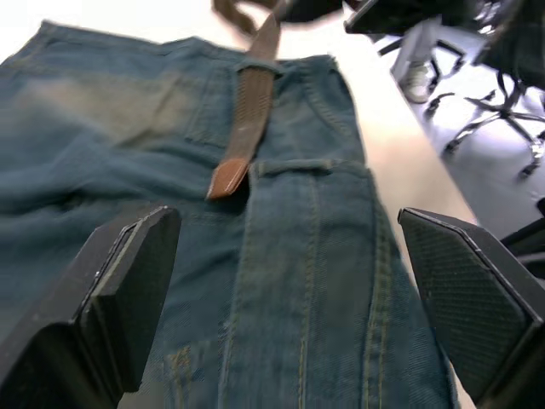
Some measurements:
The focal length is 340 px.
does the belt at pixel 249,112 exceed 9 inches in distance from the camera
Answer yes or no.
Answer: Yes
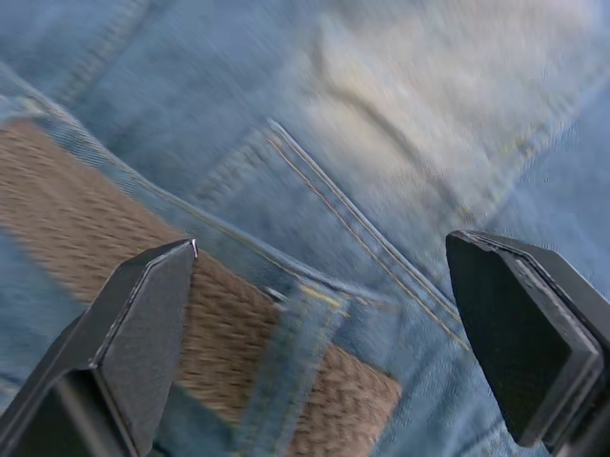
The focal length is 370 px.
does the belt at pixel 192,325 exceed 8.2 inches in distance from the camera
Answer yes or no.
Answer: No
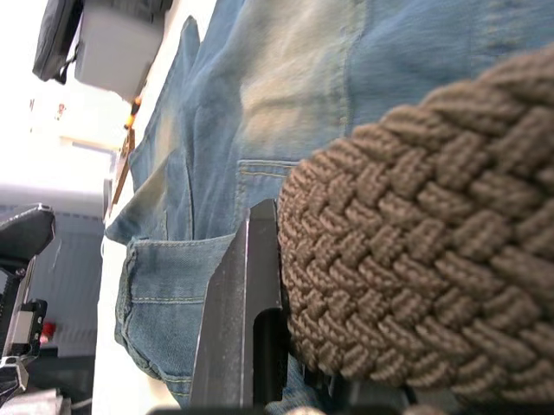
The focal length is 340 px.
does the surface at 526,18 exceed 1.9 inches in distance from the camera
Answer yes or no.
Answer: Yes
